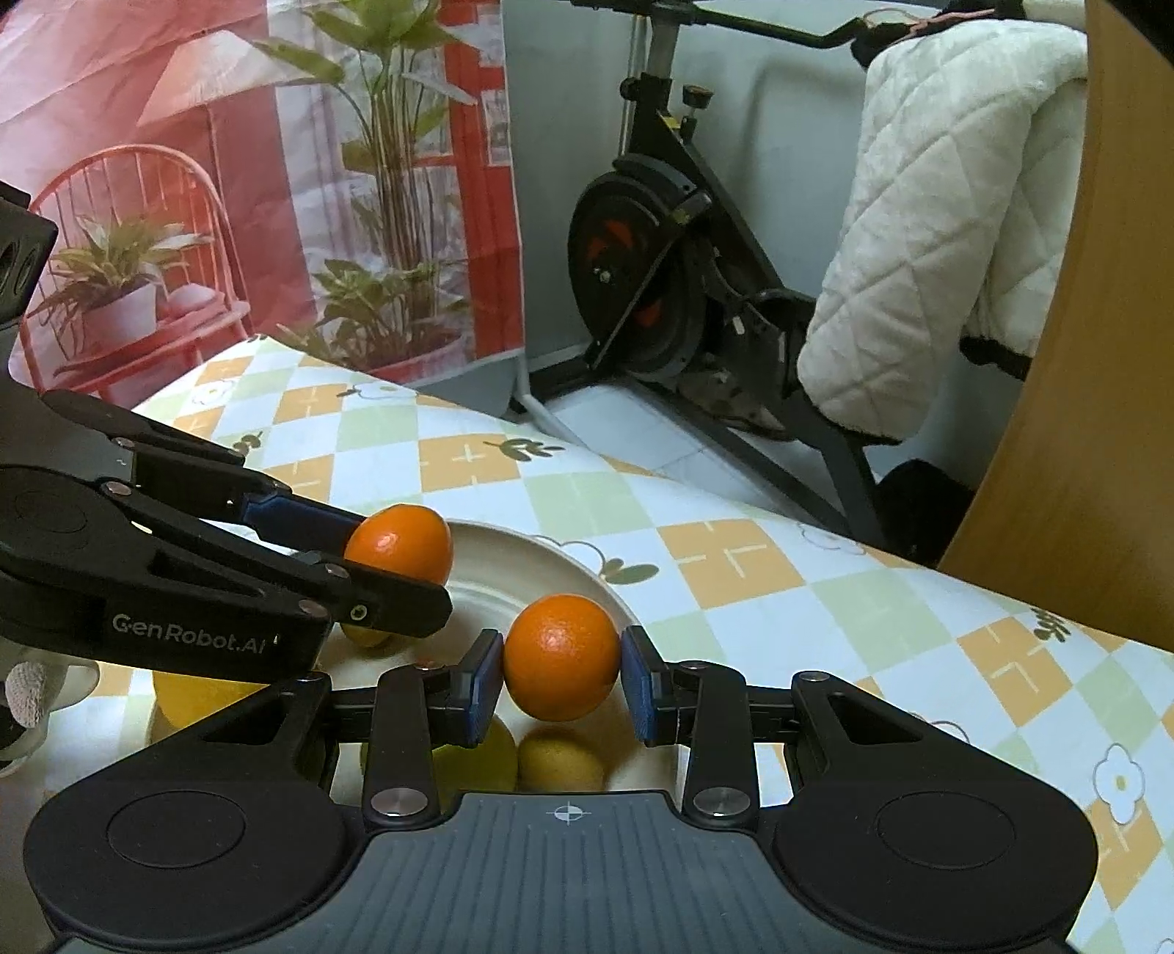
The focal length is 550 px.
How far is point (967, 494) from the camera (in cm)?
81.1
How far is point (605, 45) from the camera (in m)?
0.988
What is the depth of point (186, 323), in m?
0.705
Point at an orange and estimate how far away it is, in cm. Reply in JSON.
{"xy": [560, 660], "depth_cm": 13.6}
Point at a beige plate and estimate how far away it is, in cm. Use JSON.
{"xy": [503, 571], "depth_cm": 22.4}
